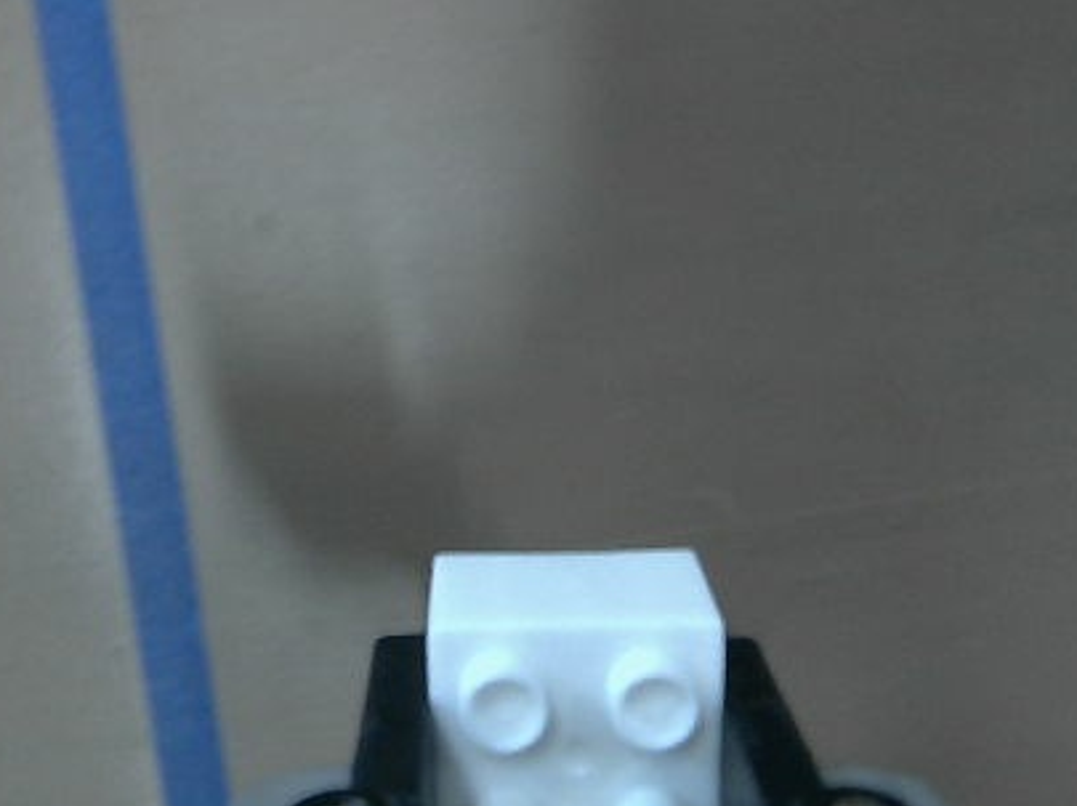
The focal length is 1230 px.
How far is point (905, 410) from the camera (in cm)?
18.3
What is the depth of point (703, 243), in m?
0.18
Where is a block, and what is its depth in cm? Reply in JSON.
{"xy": [573, 663], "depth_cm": 13.0}
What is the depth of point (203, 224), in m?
0.18
